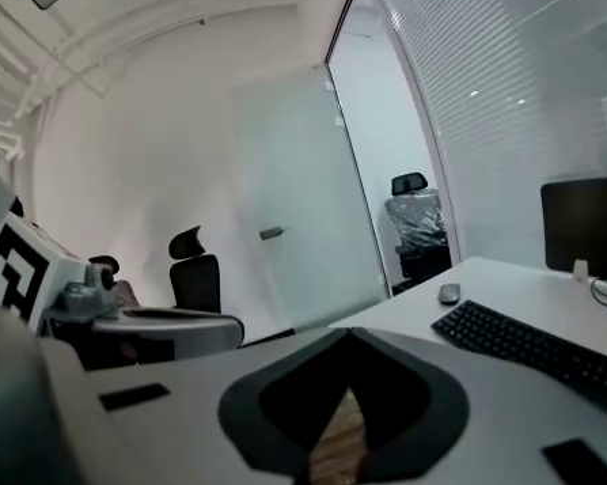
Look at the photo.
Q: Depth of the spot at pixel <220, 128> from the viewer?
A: 165 centimetres
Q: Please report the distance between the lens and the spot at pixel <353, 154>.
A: 156 centimetres
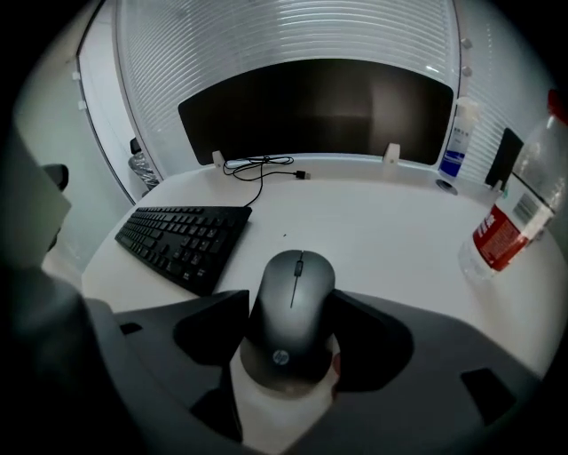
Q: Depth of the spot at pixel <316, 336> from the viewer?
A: 7 centimetres
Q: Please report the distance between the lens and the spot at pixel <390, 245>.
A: 15 centimetres
